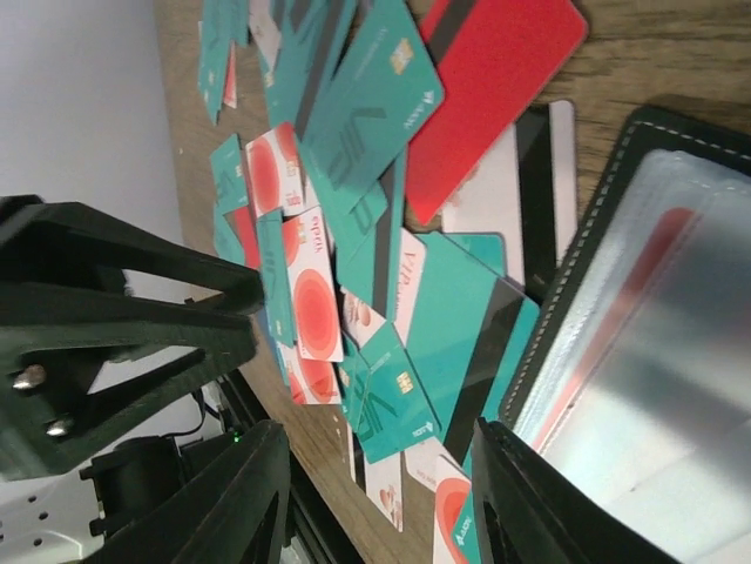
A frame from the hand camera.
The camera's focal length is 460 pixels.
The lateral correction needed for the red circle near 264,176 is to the left.
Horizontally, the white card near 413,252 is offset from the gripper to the right.
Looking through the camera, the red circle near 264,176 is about 309 millimetres away.
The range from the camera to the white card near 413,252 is 185 millimetres.
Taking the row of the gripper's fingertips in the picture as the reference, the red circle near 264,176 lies above it.
